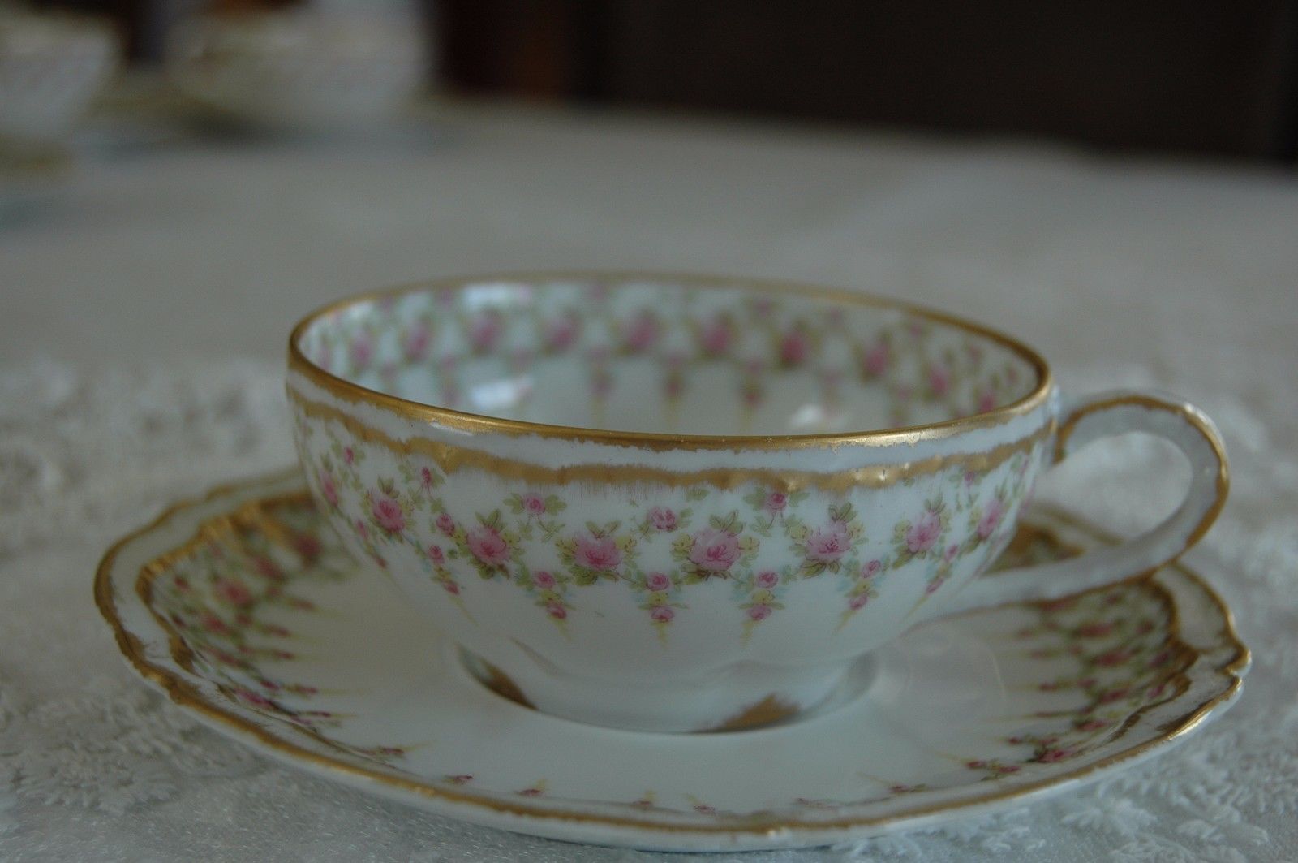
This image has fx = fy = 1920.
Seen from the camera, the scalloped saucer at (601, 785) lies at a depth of 22 cm.
